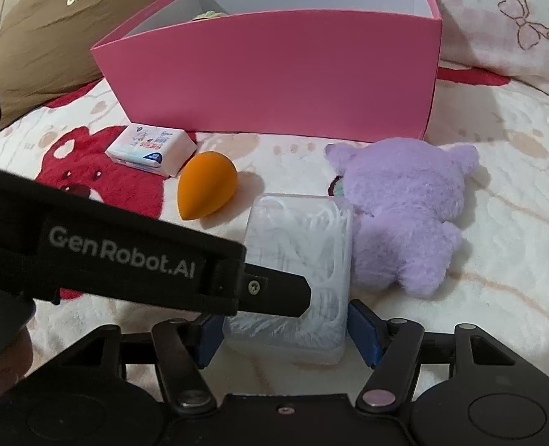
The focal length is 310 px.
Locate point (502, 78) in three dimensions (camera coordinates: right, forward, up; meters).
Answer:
(0.266, 0.267, 0.175)

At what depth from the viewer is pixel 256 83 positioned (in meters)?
0.218

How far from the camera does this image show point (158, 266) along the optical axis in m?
0.068

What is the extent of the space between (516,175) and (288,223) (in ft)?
0.614

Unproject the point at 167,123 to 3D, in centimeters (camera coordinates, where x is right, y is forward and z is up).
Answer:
(-10.5, 28.3, 9.8)

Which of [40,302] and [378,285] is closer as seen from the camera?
[378,285]

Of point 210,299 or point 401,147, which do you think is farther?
point 401,147

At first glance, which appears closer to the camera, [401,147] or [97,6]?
[401,147]

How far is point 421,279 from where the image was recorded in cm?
14.1

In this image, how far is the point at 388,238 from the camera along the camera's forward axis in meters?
0.153

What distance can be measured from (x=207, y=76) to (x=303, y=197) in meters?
0.140

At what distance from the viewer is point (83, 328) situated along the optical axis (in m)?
0.173

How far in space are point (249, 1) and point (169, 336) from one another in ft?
1.327

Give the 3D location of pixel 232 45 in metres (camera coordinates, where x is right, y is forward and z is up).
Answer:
(-0.030, 0.194, 0.125)

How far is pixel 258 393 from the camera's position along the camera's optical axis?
0.139 metres

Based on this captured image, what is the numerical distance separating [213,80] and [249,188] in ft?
0.302

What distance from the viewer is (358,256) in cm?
15.5

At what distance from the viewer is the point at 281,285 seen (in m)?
0.115

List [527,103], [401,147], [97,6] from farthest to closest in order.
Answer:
[97,6]
[527,103]
[401,147]

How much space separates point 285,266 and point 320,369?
0.172ft

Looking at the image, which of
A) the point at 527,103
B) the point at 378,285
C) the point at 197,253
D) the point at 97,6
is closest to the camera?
the point at 197,253

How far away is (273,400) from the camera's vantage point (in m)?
0.057

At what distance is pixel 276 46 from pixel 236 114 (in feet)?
0.257
